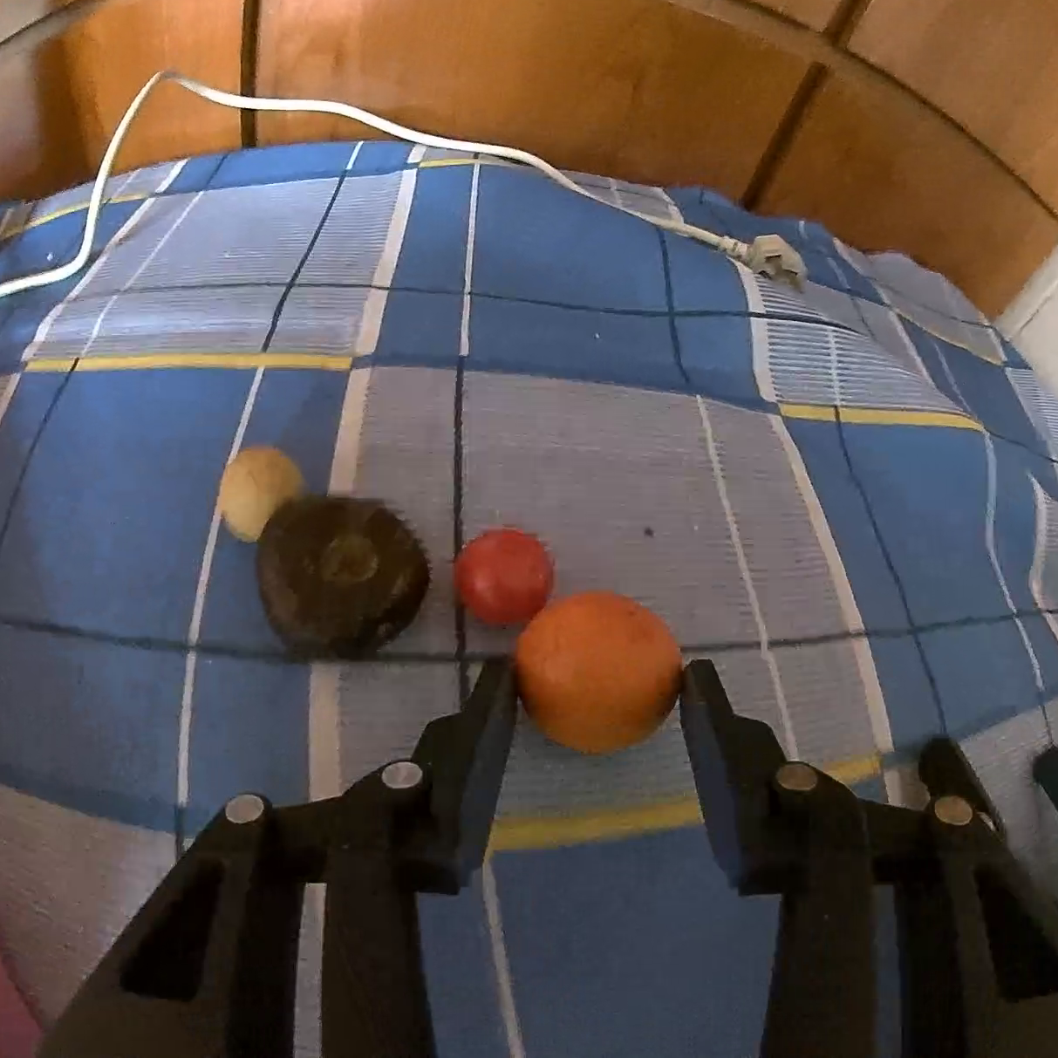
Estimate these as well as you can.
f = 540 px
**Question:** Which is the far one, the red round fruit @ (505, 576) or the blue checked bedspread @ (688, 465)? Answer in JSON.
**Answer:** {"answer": "blue checked bedspread"}

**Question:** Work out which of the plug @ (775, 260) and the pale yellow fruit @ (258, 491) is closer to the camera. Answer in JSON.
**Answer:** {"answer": "pale yellow fruit"}

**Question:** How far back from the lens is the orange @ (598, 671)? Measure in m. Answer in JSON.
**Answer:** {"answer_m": 0.101}

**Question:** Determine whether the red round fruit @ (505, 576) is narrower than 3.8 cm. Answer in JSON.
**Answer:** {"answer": true}

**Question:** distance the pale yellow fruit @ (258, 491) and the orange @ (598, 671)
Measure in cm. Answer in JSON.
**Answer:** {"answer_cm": 9.6}

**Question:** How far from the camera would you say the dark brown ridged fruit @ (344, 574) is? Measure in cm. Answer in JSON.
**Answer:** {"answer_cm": 11.5}

